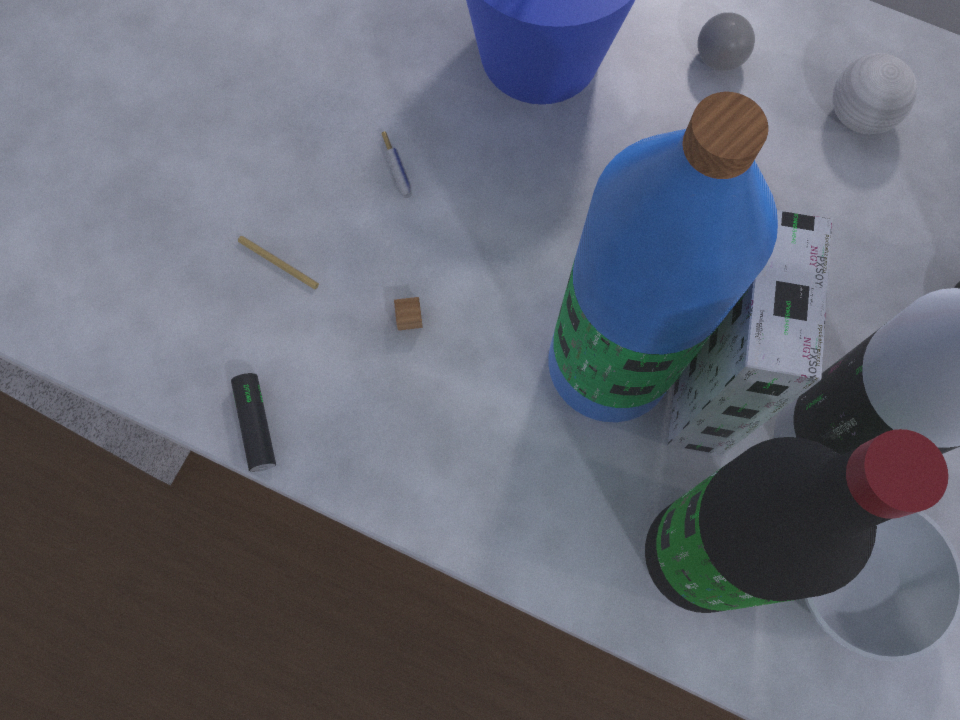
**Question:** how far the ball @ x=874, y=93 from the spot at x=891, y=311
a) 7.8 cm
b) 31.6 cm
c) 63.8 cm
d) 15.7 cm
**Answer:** d

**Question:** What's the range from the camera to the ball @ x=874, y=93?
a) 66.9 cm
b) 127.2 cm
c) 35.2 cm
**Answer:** a

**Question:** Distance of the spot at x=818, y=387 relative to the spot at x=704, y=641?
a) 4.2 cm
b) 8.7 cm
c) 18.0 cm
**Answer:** c

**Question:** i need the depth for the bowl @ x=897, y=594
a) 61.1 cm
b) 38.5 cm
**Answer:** a

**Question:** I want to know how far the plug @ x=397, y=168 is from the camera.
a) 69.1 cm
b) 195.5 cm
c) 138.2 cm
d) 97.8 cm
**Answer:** a

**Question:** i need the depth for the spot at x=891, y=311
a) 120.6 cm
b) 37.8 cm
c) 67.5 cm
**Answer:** c

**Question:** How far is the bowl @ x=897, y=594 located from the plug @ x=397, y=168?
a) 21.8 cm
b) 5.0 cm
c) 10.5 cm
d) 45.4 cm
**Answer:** d

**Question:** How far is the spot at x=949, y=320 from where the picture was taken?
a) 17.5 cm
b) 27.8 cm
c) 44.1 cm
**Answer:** c

